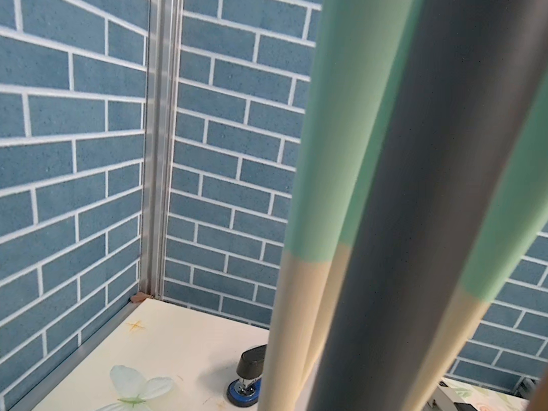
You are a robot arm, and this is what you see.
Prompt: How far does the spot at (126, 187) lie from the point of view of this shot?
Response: 49.7 cm

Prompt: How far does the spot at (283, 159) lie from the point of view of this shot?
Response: 55.0 cm

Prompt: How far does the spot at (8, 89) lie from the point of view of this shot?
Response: 30.7 cm

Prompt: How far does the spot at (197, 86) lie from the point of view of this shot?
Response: 54.9 cm

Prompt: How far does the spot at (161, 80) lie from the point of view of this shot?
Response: 52.6 cm

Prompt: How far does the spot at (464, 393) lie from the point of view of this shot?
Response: 49.5 cm

